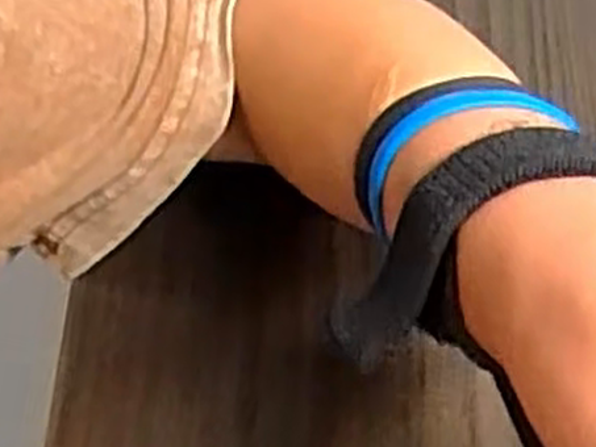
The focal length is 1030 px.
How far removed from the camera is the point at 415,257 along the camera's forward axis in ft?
0.747

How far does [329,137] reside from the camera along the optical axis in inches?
11.16

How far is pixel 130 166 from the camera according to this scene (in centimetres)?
33.7

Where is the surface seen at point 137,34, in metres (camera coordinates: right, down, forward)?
(-0.048, -0.057, 0.316)

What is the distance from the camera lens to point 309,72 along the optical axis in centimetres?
29.1

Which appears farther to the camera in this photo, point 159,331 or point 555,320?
point 159,331

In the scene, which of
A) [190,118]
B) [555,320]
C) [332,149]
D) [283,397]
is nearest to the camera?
[555,320]

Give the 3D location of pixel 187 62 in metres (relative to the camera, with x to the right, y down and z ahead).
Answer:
(-0.034, -0.050, 0.323)

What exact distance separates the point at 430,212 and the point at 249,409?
0.165 m

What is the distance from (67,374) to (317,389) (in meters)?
0.090

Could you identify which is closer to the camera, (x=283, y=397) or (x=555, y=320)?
(x=555, y=320)

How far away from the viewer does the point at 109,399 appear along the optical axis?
378mm

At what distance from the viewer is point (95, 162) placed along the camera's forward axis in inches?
12.82

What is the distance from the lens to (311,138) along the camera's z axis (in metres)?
0.291

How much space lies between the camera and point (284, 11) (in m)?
0.321

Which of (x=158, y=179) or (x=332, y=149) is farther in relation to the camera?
(x=158, y=179)

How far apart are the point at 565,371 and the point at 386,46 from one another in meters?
0.130

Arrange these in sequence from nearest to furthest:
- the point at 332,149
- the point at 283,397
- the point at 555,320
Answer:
the point at 555,320 < the point at 332,149 < the point at 283,397

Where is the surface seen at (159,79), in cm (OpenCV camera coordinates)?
(-4.1, -4.4, 31.8)

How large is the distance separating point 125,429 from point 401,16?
0.174 m

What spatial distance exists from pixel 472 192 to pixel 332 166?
7.4 centimetres

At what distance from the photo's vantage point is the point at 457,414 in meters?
0.358
